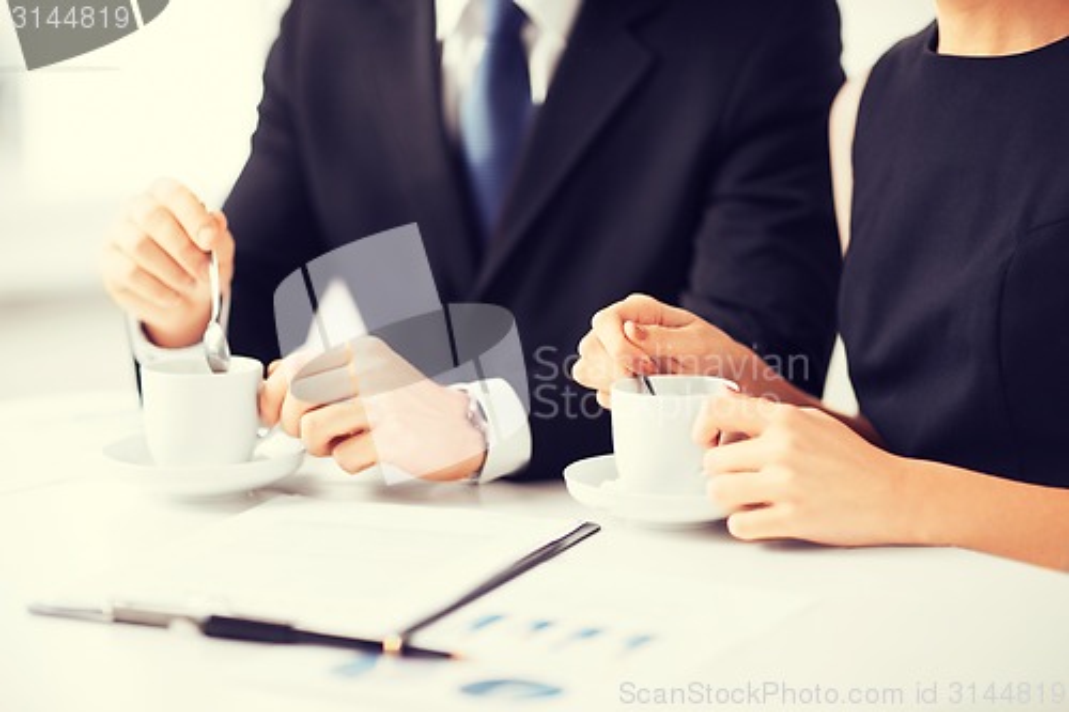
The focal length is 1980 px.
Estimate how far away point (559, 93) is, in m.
1.695
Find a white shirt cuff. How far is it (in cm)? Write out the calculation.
Pixel: (501, 428)
Edges: (494, 379), (509, 473)
Size in pixels = √((509 - 494)² + (473 - 379)²) = 95 px
Physical size ≈ 6.9 cm
Distance from the camera = focal length · physical size / size in pixels = 1980 · 6.9 / 95 = 143.8 cm
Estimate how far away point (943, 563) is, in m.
1.217
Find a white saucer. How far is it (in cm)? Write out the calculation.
Pixel: (206, 475)
Edges: (118, 471), (300, 465)
Size in pixels = √((300 - 118)² + (471 - 465)²) = 182 px
Physical size ≈ 12.5 cm
Distance from the camera = focal length · physical size / size in pixels = 1980 · 12.5 / 182 = 136.0 cm
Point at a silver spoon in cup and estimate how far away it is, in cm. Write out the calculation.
Pixel: (214, 328)
Edges: (212, 251), (219, 373)
Size in pixels = √((219 - 212)² + (373 - 251)²) = 122 px
Physical size ≈ 9.0 cm
Distance from the camera = focal length · physical size / size in pixels = 1980 · 9.0 / 122 = 146.1 cm
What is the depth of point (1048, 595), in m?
1.164
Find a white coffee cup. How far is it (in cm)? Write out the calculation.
Pixel: (661, 432)
Edges: (646, 492), (674, 377)
Size in pixels = √((674 - 646)² + (492 - 377)²) = 118 px
Physical size ≈ 7.7 cm
Distance from the camera = focal length · physical size / size in pixels = 1980 · 7.7 / 118 = 129.2 cm
